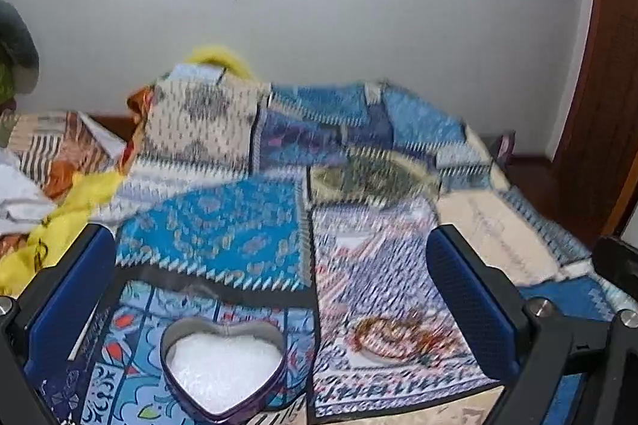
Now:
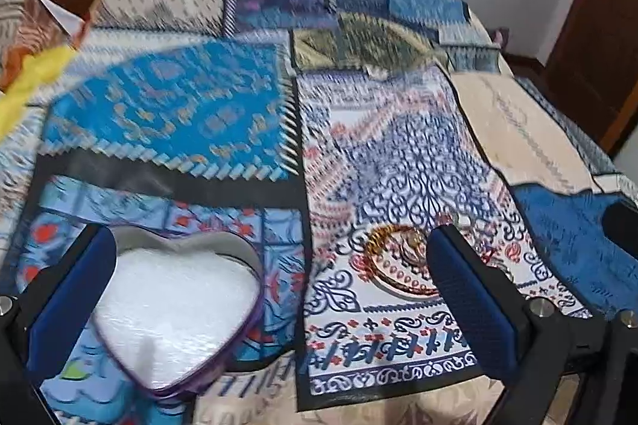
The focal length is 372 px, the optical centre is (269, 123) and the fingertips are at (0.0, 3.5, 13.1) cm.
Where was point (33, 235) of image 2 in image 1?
[114, 321]
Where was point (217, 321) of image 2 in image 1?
[253, 377]
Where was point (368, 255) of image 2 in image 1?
[357, 337]
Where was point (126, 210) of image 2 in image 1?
[187, 307]
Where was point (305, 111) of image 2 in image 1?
[318, 239]
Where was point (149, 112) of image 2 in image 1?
[200, 238]
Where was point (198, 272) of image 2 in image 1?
[240, 348]
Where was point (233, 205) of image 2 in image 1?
[264, 306]
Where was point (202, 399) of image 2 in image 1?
out of view
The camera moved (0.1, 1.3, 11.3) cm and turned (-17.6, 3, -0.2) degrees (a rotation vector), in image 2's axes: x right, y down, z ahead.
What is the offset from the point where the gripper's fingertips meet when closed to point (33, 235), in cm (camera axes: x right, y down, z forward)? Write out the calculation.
Same point in image 1: (114, 321)
Lens distortion: too large to triangulate
Estimated depth ~ 20.9 cm
Right of the camera ~ -16.3 cm
Down from the camera ~ 7.7 cm
Offset = (right, down, depth) - fingertips = (-16.3, 7.7, 20.9) - (0.0, 3.5, 13.1) = (-16.3, 4.2, 7.8) cm
Is that point where the fingertips would close? no
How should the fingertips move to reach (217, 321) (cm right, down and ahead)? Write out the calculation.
Same point in image 1: (253, 377)
Lens distortion: too large to triangulate
Estimated depth ~ 16.6 cm
Right of the camera ~ -2.6 cm
Down from the camera ~ 9.9 cm
Offset = (right, down, depth) - fingertips = (-2.6, 9.9, 16.6) - (0.0, 3.5, 13.1) = (-2.6, 6.4, 3.5) cm
Is that point where the fingertips would close? no
